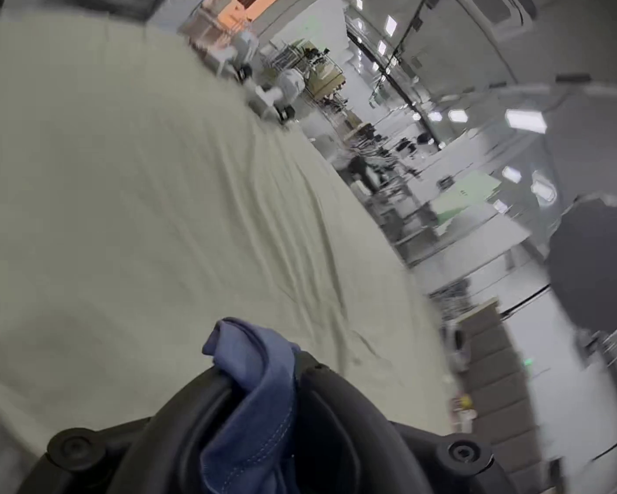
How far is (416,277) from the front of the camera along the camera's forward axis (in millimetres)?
3494

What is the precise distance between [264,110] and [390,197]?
4.166 m

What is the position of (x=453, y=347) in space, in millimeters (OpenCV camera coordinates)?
(738, 488, 1054)

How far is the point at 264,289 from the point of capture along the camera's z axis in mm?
315

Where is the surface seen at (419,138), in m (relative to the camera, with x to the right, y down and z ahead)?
(1.931, -1.819, 3.756)

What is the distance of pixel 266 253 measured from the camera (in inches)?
14.05

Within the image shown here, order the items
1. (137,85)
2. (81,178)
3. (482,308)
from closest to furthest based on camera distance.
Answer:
(81,178) → (137,85) → (482,308)

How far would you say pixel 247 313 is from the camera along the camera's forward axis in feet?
0.888

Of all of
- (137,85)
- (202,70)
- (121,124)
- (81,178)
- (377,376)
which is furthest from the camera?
(202,70)

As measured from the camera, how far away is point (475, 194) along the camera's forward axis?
3559 mm

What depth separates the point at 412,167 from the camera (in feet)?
12.895

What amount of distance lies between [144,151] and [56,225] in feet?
0.534

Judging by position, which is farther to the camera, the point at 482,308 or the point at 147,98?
the point at 482,308

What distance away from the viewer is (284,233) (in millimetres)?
423

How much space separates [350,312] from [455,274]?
2997 mm

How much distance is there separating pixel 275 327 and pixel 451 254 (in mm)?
3661

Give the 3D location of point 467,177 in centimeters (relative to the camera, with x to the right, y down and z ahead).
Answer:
(312.8, -132.4, 414.6)

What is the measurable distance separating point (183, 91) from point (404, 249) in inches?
174.94

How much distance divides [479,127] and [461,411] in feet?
22.170

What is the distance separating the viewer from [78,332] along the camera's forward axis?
119 millimetres

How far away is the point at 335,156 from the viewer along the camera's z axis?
4.234 meters

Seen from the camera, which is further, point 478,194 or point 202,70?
point 478,194

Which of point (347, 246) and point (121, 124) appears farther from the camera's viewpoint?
point (347, 246)
